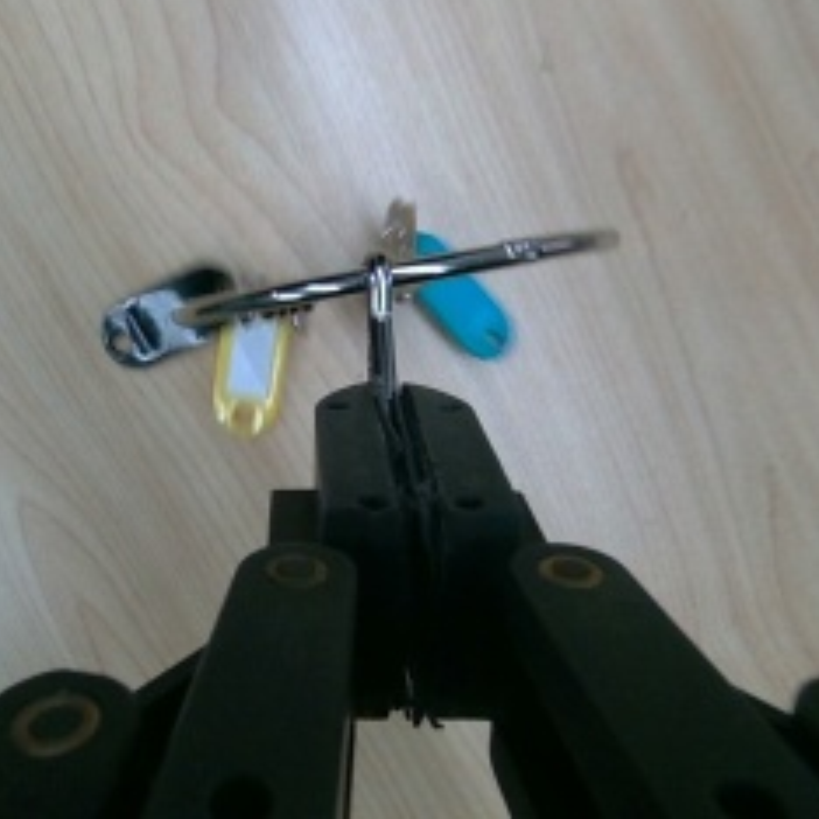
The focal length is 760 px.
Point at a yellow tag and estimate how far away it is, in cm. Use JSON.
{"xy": [253, 337], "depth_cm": 23.8}
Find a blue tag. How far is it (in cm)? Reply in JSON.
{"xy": [463, 309], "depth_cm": 23.8}
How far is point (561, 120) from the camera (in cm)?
23.8
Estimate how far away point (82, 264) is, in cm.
23.8
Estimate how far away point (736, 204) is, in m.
0.243
